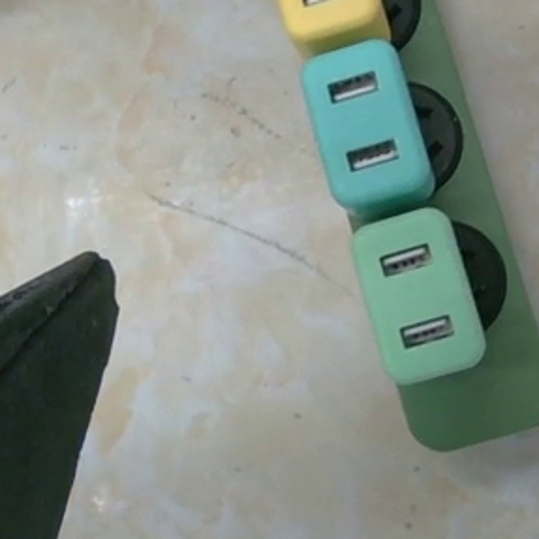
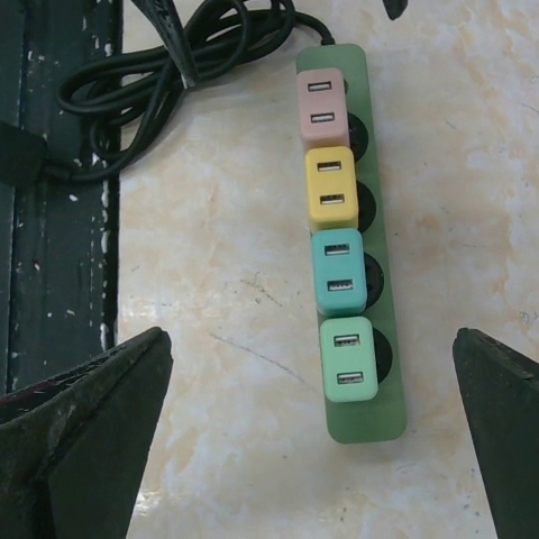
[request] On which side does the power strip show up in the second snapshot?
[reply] Right
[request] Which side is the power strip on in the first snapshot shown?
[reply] Right
